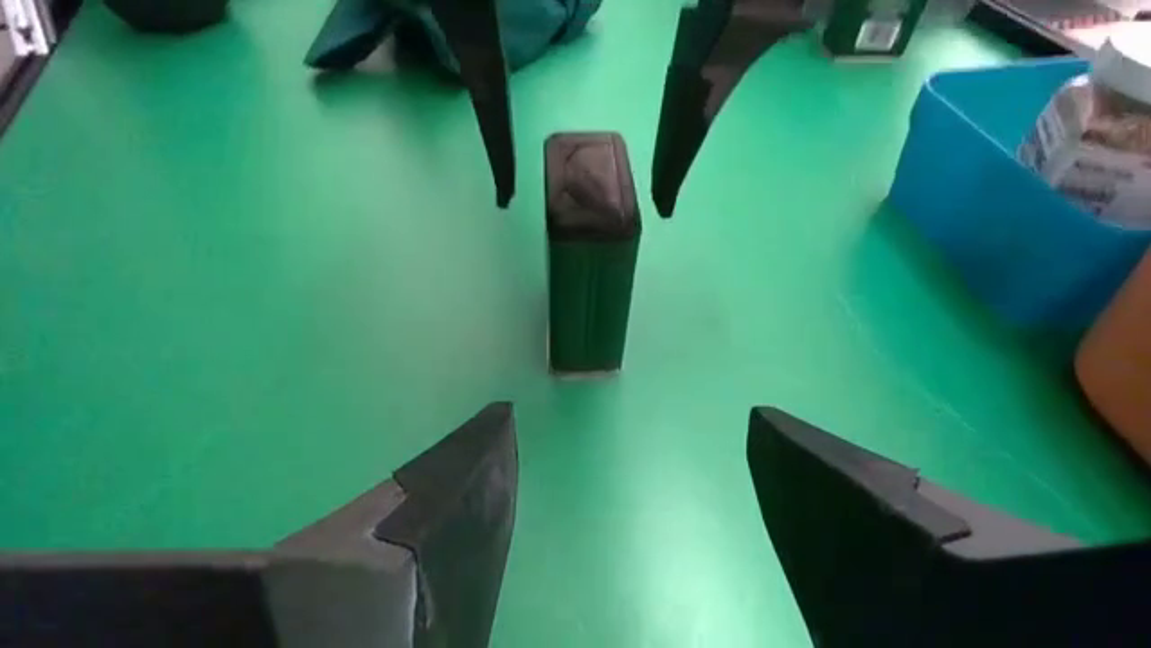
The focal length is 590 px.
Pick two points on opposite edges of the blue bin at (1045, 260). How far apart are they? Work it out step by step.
Actual size ≈ 14.0 cm
Opposite edges: (964, 70), (1061, 327)
Size in the image = √((1061 − 964)² + (327 − 70)²) = 275 px
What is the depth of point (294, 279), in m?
0.28
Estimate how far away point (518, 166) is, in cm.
34.9
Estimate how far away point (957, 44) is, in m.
0.47
